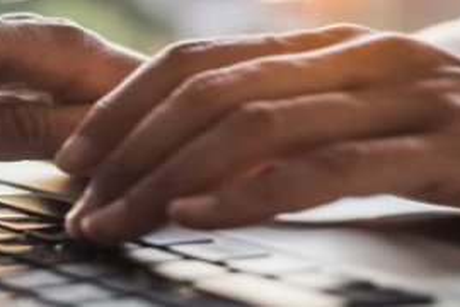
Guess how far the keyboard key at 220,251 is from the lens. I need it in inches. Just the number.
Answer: 20.6
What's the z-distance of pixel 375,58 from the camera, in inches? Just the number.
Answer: 23.8
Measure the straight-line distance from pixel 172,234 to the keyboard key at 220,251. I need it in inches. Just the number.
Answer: 1.0
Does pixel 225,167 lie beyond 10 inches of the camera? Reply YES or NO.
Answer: YES
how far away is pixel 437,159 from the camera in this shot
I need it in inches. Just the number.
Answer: 23.1
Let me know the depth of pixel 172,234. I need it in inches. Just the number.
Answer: 21.5
